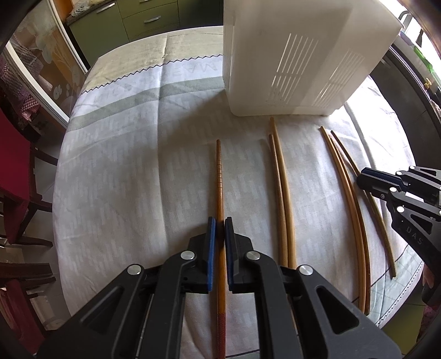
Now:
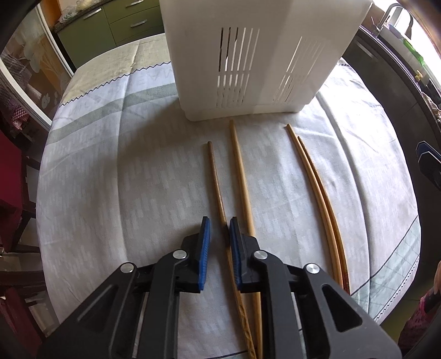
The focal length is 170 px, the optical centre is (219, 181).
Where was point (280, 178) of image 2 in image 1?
[318, 175]
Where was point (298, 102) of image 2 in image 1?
[332, 107]
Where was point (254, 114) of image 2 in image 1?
[293, 115]
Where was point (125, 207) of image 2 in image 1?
[169, 198]
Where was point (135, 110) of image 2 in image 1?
[175, 101]
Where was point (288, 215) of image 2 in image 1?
[325, 209]
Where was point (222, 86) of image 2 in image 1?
[275, 86]
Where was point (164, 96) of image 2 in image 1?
[204, 89]
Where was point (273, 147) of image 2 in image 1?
[311, 146]
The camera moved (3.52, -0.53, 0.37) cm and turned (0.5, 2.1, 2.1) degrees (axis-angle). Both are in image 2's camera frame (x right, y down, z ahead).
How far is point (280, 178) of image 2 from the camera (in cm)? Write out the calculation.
In image 1: (318, 175)
Lens distortion: too large to triangulate
Depth ~ 14.2 cm
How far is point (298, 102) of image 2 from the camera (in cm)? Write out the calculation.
In image 1: (332, 107)
Lens distortion: too large to triangulate
Depth ~ 14.6 cm
